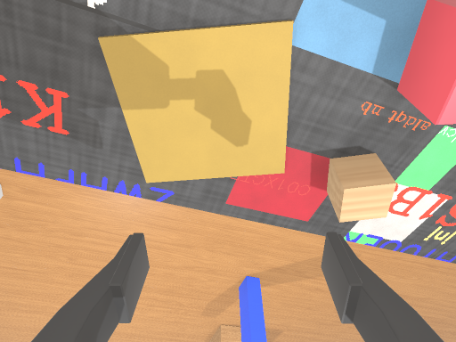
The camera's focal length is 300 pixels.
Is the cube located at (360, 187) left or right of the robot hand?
Right.
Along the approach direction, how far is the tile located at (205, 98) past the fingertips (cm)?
6.5 cm.
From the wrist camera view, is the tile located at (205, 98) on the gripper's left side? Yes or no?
Yes.
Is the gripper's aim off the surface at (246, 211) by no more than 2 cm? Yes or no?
No.
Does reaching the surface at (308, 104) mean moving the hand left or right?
Right.
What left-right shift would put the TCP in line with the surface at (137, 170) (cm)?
6.9 cm left.
